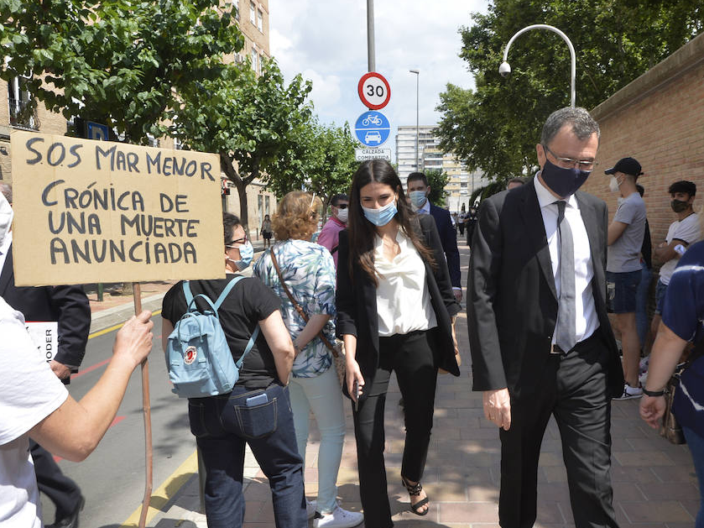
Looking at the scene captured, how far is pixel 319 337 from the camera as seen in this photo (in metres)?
3.47

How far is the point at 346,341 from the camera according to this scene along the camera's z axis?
10.1ft

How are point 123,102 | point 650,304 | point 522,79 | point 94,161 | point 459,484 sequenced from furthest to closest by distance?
point 522,79, point 123,102, point 650,304, point 459,484, point 94,161

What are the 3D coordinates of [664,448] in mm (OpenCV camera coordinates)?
(2368, 1397, 4592)

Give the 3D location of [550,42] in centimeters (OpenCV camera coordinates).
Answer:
(644, -718, 2029)

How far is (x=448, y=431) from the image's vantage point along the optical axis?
522cm

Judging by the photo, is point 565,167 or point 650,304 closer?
point 565,167

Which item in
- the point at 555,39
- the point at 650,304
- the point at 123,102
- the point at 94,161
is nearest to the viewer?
the point at 94,161

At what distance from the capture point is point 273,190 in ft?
131

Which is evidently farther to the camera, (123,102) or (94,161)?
(123,102)

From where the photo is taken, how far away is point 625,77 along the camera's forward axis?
67.4 feet

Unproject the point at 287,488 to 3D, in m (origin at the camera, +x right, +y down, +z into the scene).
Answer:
(-0.31, 1.09, 3.06)

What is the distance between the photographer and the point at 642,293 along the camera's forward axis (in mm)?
6497

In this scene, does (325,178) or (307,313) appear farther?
(325,178)

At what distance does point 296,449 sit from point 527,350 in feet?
4.12

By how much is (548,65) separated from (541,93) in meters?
3.23

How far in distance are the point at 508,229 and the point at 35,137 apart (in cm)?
189

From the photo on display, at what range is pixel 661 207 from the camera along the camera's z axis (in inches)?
328

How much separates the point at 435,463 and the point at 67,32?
30.5ft

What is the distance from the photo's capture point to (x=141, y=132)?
1217cm

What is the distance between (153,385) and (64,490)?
3.50 meters

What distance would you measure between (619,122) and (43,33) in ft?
30.7

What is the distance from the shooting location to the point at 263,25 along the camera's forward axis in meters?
46.5
